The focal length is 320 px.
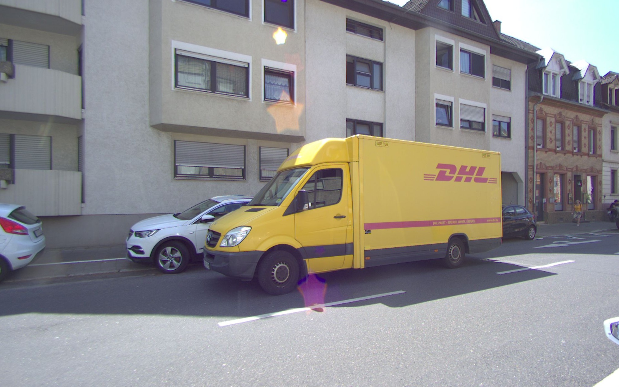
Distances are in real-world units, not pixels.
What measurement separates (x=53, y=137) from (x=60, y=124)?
467mm

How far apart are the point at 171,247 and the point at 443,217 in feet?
19.6

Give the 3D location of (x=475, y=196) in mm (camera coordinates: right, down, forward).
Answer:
(3884, 9, 7554)

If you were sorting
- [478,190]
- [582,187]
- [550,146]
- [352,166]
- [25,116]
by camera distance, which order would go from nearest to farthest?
[352,166], [478,190], [25,116], [550,146], [582,187]

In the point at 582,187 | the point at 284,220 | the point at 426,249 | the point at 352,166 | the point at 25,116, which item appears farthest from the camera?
the point at 582,187

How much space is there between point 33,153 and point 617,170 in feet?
120

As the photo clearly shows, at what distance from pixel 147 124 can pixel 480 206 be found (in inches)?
397

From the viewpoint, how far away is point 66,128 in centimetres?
1025

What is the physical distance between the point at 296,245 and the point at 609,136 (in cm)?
3148

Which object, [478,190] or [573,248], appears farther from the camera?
[573,248]

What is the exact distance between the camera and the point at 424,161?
265 inches

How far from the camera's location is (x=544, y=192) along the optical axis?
20629 mm

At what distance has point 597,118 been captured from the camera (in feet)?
78.4

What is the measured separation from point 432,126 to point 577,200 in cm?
1520

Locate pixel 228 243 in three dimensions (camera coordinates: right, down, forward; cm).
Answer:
(-135, 74, 511)

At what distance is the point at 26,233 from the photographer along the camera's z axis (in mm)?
6176

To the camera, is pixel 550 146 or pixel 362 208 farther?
pixel 550 146

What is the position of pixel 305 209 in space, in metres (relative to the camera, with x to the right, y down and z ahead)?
(-0.10, 0.23, 5.38)

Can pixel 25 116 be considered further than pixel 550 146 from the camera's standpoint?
No

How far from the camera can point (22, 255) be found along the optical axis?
19.7ft

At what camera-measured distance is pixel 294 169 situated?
18.9ft

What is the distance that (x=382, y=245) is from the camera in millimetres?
6088

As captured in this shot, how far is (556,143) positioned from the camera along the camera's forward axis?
21568mm
